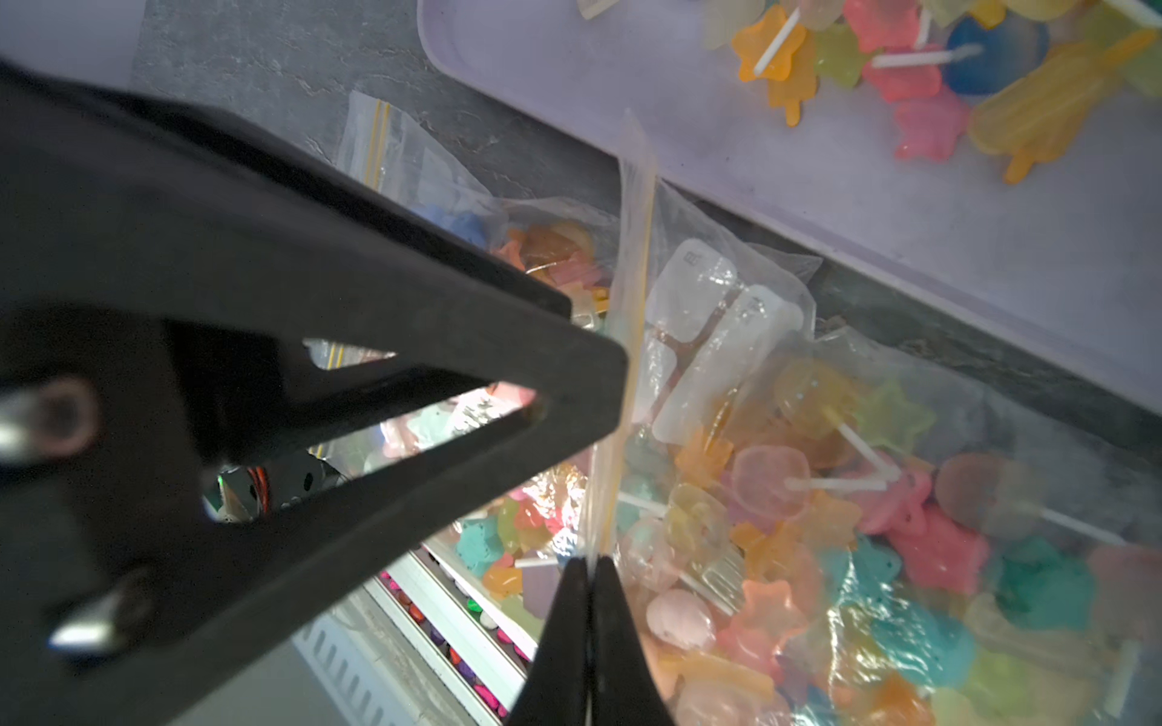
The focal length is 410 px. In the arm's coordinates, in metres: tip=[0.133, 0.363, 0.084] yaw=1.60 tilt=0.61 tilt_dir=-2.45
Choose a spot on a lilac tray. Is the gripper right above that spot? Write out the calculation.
Lilac tray: pixel (1038, 258)
Going straight down, the gripper lands at: (656, 493)
Gap right in the picture ≈ 0.110 m
Gap up in the picture ≈ 0.078 m
Picture right, in the arm's axes = (cos(yaw), sin(yaw)) = (cos(1.60), sin(1.60)) = (-0.029, 1.000)
Picture up, in the arm's axes = (-sin(yaw), cos(yaw)) = (-1.000, -0.029)
Move = gap right × picture right + gap up × picture up = 0.110 × (-0.029, 1.000) + 0.078 × (-1.000, -0.029) = (-0.081, 0.108) m
New position = tip + move = (0.133, 0.363) + (-0.081, 0.108) = (0.052, 0.471) m
Distance to move = √((-0.081)² + 0.108²) = 0.135 m
Lined up (within 0.02 m)? 0.135 ≥ 0.02, so no
